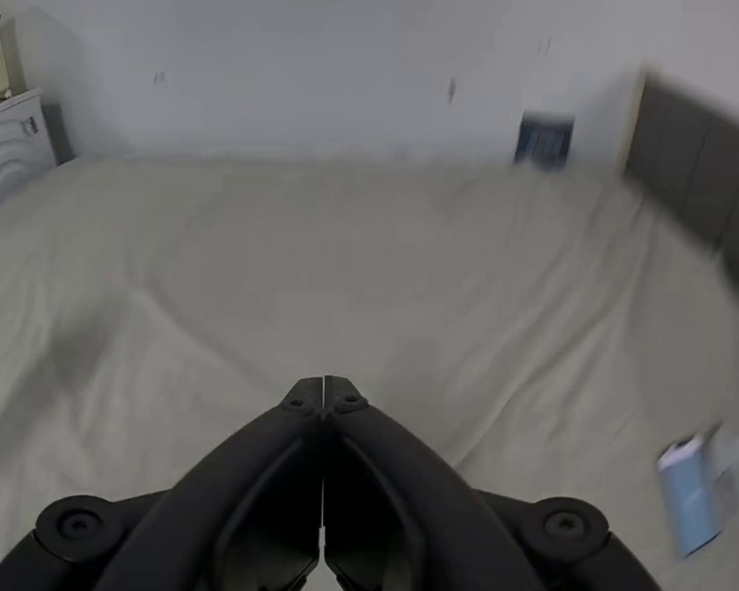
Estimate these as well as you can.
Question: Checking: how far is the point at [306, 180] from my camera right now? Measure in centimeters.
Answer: 95.5 cm.

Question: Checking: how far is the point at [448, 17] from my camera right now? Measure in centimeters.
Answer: 76.8 cm.

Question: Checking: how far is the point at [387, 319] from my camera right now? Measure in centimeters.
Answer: 55.8 cm.

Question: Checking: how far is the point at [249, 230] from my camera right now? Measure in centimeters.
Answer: 71.9 cm.

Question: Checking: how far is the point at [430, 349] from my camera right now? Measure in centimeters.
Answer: 51.7 cm.

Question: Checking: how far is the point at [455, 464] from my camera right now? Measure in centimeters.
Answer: 38.6 cm.

